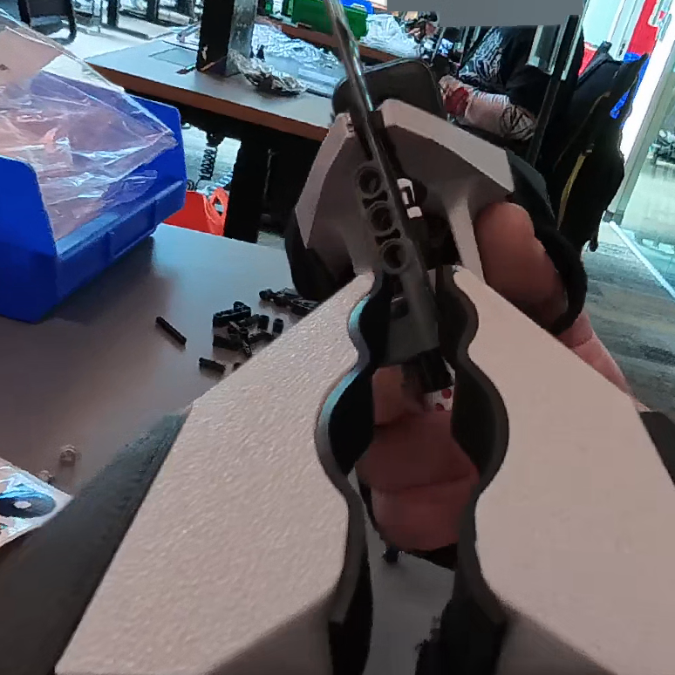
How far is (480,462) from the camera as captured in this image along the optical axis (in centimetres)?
10.5

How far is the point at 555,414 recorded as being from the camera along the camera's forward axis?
0.299 ft

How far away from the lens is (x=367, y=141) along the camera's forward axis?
147 millimetres

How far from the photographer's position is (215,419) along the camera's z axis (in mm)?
96

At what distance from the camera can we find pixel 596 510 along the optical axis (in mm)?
77

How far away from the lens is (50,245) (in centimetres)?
41.1

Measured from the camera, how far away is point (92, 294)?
495 millimetres

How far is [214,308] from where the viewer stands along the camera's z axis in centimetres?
51.6

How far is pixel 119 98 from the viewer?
1.805ft
